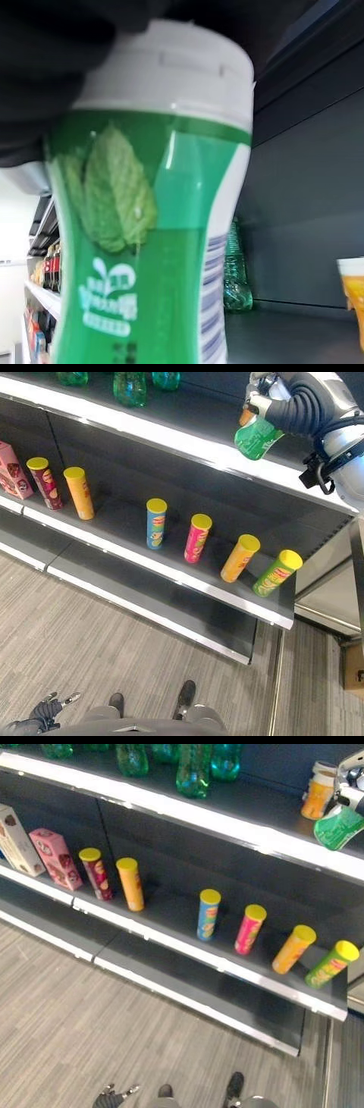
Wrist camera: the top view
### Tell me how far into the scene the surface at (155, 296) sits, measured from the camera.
60 millimeters

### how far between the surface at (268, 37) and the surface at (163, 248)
65 millimeters

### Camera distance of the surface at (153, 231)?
59 millimeters

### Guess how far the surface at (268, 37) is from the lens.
71 millimeters

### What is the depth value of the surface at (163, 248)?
60 millimeters

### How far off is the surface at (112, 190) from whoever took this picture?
57 millimeters

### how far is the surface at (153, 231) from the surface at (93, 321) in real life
28 millimeters

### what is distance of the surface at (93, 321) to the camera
59 millimeters

